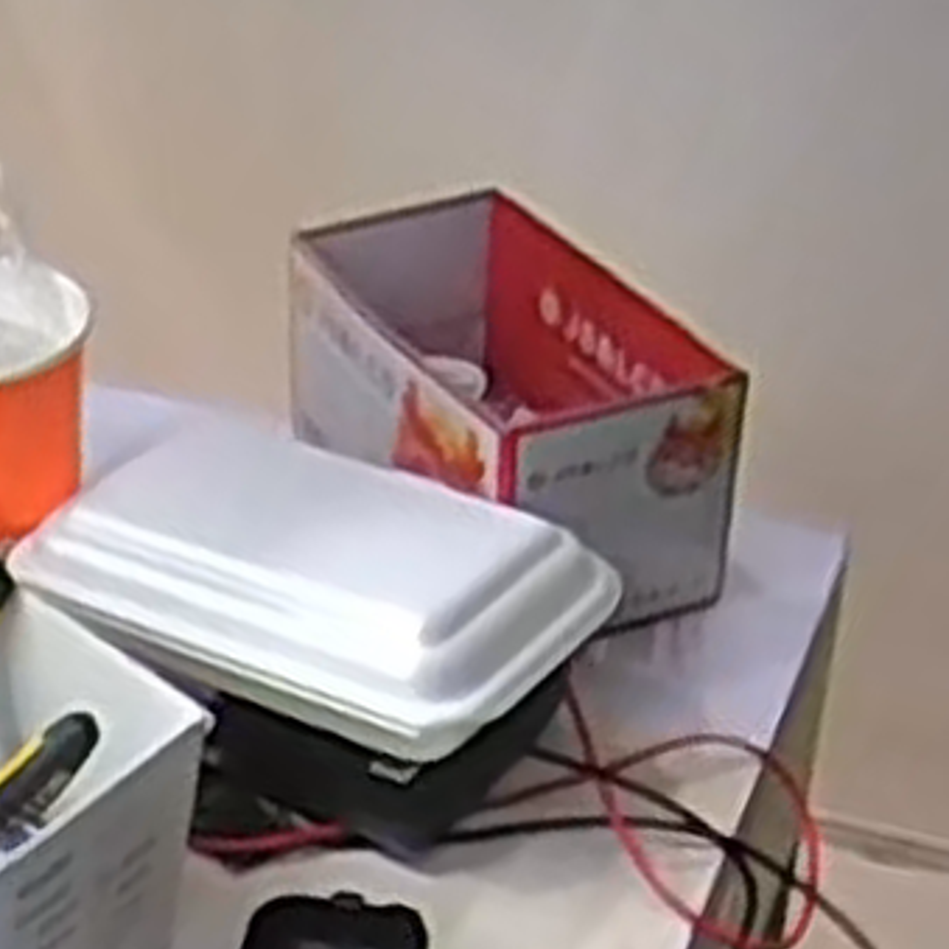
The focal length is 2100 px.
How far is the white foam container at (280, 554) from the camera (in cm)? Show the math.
Opposite edges: (87, 401), (616, 609)
Real span: about 17.9 cm
Span in the image = sqrt((616 - 87)^2 + (609 - 401)^2) = 568 px
Distance from the camera = focal length * real span / span in the image = 2100 * 17.9 / 568 = 66.2 cm
